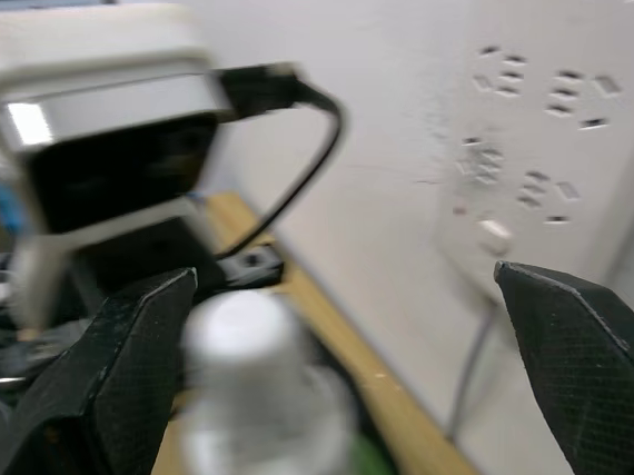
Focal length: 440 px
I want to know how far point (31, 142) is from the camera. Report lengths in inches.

Estimated at 3.4 in.

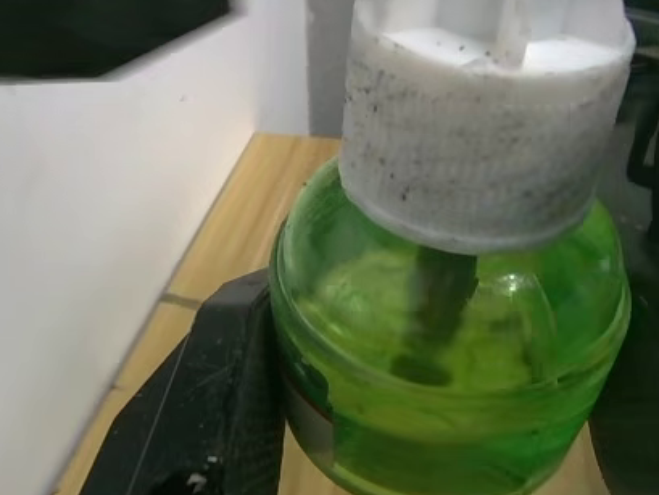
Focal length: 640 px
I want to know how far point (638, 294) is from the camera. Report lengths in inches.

Estimated at 2.8 in.

